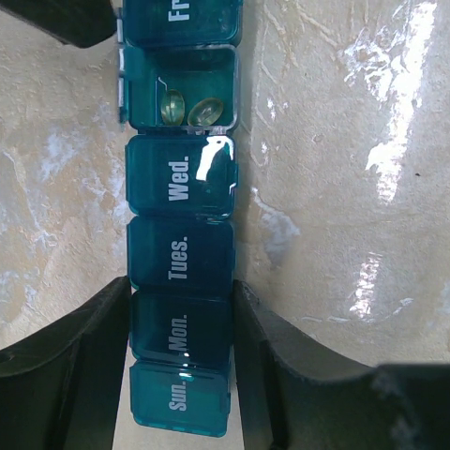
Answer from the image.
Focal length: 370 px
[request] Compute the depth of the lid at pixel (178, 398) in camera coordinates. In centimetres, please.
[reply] 14.0cm.
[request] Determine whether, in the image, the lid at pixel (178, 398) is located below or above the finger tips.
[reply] Below.
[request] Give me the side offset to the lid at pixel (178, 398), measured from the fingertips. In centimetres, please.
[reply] Left by 0.1cm.
